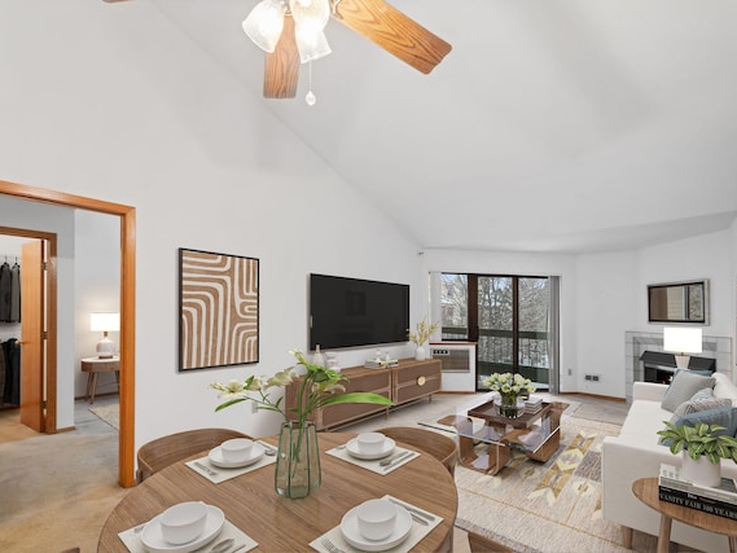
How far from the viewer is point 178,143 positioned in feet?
11.0

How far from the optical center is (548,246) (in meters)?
5.95

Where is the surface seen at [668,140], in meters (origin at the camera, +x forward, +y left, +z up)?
(3.25, -2.27, 1.03)

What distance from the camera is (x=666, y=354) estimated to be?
5404mm

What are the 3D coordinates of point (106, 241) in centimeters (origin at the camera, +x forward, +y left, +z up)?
(597, 366, 49)

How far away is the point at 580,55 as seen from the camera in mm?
2684

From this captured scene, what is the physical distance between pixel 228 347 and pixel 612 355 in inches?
213

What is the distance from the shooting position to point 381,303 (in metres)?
5.45

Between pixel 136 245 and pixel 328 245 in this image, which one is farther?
pixel 328 245

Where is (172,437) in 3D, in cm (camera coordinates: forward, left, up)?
(198, 91, -75)

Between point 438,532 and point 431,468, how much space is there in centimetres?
46

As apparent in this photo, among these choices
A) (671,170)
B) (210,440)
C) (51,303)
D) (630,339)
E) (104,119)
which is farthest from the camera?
(630,339)

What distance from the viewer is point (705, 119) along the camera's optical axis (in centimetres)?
298

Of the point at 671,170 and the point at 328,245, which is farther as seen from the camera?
the point at 328,245

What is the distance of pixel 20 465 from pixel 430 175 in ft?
14.4

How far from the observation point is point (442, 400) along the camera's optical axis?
6001mm

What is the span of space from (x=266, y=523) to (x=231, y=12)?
3.40 m

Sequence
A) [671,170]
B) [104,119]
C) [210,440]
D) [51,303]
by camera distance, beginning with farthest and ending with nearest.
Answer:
[51,303]
[671,170]
[104,119]
[210,440]

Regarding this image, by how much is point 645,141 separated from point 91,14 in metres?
4.12

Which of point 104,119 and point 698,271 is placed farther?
point 698,271

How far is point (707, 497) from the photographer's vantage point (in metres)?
1.86

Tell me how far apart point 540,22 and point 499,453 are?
3002 mm

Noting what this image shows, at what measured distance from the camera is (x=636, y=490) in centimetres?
205
